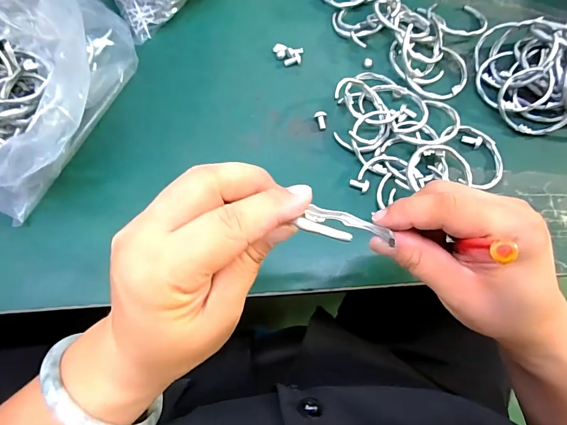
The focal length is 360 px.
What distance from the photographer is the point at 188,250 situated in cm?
14.4

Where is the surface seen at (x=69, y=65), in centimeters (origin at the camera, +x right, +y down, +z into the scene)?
(-15.9, -11.0, 26.9)

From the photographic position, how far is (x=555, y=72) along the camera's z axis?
336mm

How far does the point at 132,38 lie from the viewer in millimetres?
389

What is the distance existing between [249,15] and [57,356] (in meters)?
0.374

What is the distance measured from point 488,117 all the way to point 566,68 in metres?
0.075

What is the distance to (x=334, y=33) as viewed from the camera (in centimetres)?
39.5

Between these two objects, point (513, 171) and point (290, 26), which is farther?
point (290, 26)

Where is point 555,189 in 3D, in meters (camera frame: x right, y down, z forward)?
(0.254, -0.021, 0.337)

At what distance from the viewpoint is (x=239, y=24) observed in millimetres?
402

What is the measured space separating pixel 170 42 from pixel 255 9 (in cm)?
10.4

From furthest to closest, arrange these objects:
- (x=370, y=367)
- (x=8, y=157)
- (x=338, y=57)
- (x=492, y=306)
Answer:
1. (x=338, y=57)
2. (x=370, y=367)
3. (x=8, y=157)
4. (x=492, y=306)

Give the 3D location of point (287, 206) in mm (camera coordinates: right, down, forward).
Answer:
(2, -3, 157)

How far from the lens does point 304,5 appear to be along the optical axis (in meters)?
0.409

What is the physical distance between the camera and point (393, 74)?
0.378 metres

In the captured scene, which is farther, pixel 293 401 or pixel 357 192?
pixel 357 192

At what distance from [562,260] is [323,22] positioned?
0.333 metres

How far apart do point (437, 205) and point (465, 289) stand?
0.048m

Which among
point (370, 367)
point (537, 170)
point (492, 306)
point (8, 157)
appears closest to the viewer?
point (492, 306)

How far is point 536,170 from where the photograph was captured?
0.343 m

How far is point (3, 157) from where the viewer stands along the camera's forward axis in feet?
0.809

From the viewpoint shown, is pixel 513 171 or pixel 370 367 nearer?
pixel 370 367

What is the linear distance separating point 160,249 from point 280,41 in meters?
0.320
